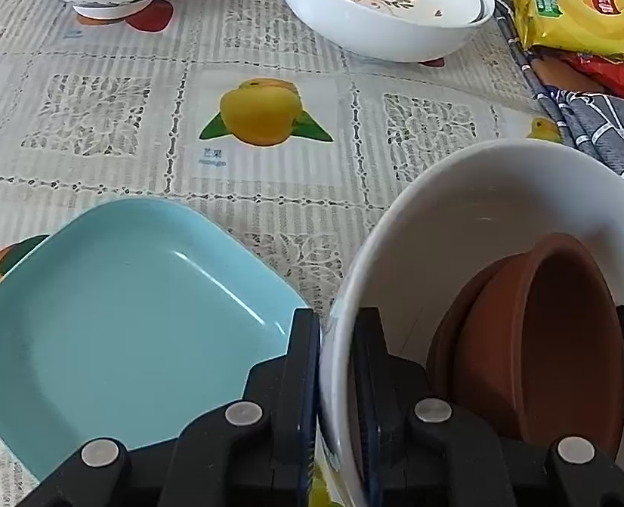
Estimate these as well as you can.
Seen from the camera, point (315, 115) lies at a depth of 0.31 meters.
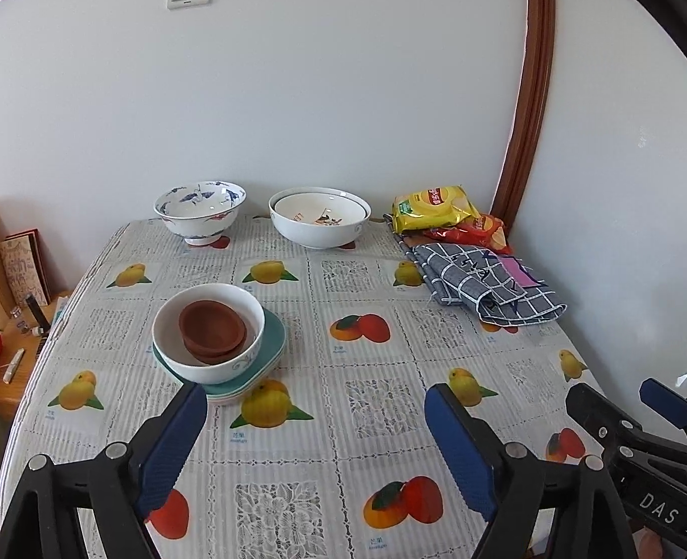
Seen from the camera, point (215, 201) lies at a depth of 0.60 meters.
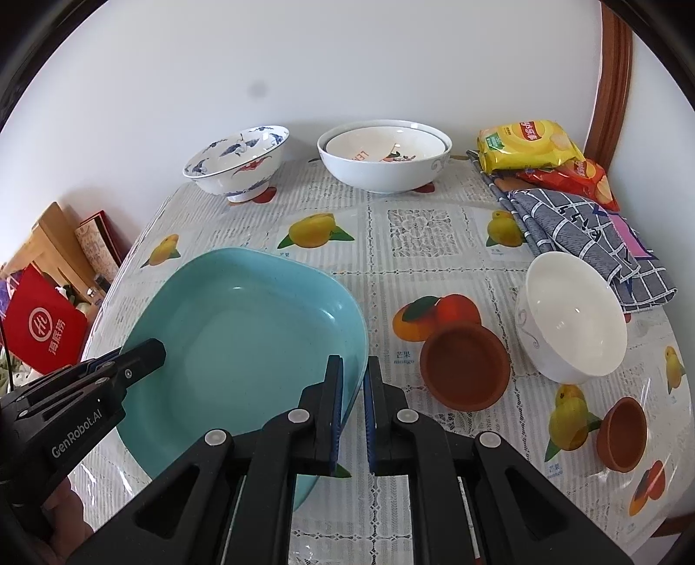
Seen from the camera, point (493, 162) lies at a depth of 0.34 meters.
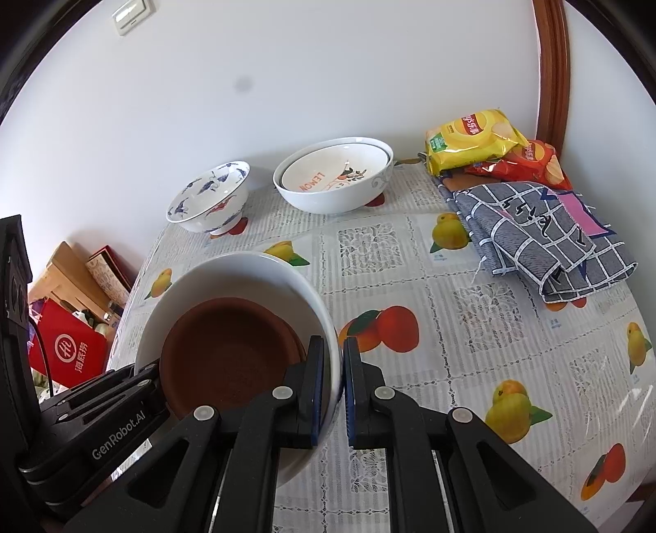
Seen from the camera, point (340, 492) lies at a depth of 0.17 meters.
